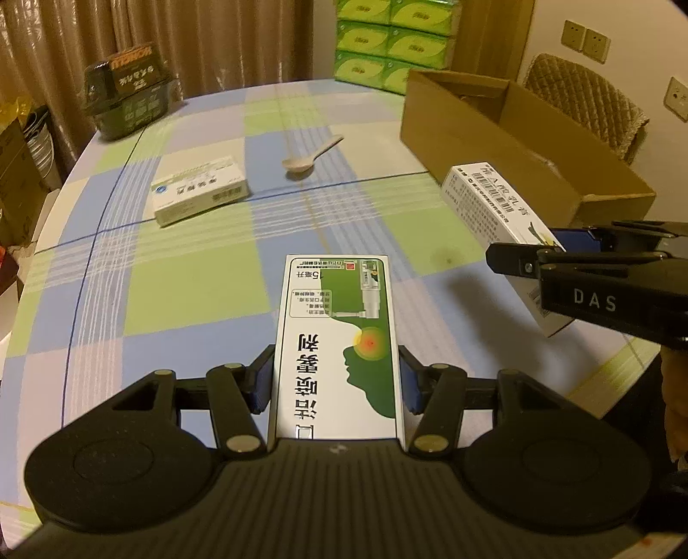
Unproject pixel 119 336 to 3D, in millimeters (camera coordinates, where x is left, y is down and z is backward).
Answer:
(205, 59, -246)

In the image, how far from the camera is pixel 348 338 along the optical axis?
13.7cm

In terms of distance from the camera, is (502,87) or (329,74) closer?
(502,87)

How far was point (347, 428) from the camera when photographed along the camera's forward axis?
0.372 feet

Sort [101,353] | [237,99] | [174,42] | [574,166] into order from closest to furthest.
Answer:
[101,353], [574,166], [237,99], [174,42]

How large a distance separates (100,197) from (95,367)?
0.946 feet

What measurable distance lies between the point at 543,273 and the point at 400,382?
0.253 ft

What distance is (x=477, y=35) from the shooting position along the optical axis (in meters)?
0.680

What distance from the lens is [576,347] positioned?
256 millimetres

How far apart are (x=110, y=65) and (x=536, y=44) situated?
1147 mm

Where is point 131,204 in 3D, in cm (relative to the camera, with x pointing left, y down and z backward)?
(28.4, -9.6, -36.9)

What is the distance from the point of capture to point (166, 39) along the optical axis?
0.980 metres

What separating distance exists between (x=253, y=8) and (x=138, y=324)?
4.795 ft

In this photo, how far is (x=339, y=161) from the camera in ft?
1.440

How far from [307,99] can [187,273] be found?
0.472 m

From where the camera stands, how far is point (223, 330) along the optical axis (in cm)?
26.0

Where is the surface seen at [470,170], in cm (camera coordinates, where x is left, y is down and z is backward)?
(-9.0, -7.1, -19.8)

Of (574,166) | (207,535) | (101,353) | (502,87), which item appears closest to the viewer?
(207,535)

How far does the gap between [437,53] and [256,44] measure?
106.1 centimetres

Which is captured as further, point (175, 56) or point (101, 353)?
point (175, 56)

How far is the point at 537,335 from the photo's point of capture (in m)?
0.266

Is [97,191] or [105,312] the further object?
[97,191]

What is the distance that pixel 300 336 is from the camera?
0.137 metres
